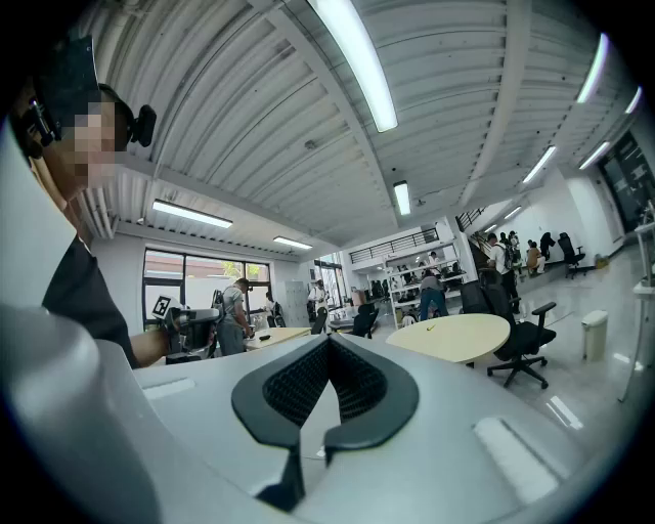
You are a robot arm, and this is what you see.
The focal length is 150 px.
Is the point at column 310, row 194 farther from the camera than the point at column 253, row 228, or is it the other way around? Reply in plain English.
The point at column 253, row 228 is farther.
Find the distance between the point at column 332, row 264 and the camera. (Unit: centimeters) Reply in plain English.
654 cm, roughly.
i need the depth for the point at column 211, row 150
(Unit: centimeters) Reply in plain English.
Roughly 127 cm from the viewpoint.
